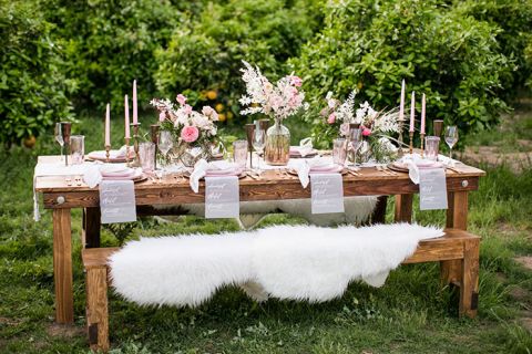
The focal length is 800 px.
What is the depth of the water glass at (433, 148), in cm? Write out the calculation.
Edges: (433, 135), (429, 159)
True span: about 13.4 cm
Span in pixels = sqrt((433 - 429)^2 + (159 - 135)^2) = 24 px
Depth = focal length * true span / span in pixels = 800 * 13.4 / 24 = 446.7 cm
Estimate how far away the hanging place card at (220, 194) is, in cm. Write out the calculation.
Edges: (222, 175), (222, 218)
True span: about 20.8 cm
Span in pixels = 218 - 175 = 43 px
Depth = focal length * true span / span in pixels = 800 * 20.8 / 43 = 387.0 cm
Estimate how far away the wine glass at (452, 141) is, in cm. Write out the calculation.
Edges: (451, 125), (451, 158)
True span: about 17.8 cm
Span in pixels = 158 - 125 = 33 px
Depth = focal length * true span / span in pixels = 800 * 17.8 / 33 = 431.5 cm
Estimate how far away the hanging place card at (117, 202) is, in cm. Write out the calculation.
Edges: (117, 179), (117, 223)
True span: about 20.4 cm
Span in pixels = 223 - 179 = 44 px
Depth = focal length * true span / span in pixels = 800 * 20.4 / 44 = 370.9 cm
